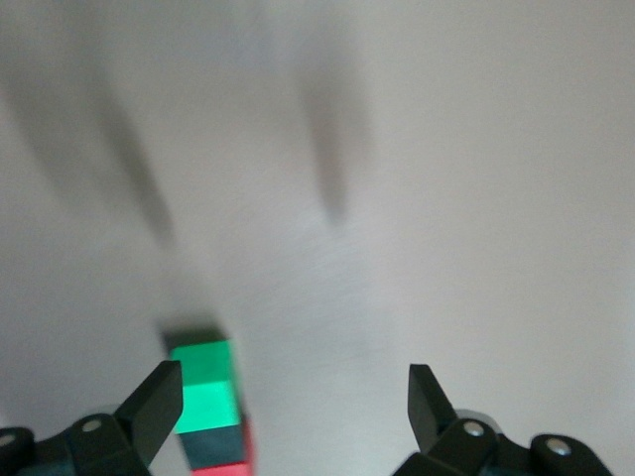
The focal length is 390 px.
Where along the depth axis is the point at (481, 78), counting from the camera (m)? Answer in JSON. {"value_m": 0.184}
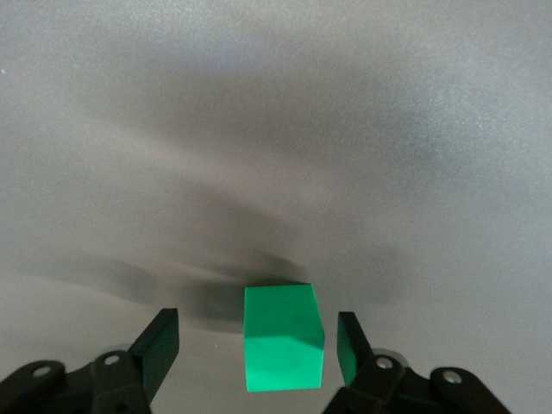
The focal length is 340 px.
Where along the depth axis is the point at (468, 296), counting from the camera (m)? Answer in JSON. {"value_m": 0.169}
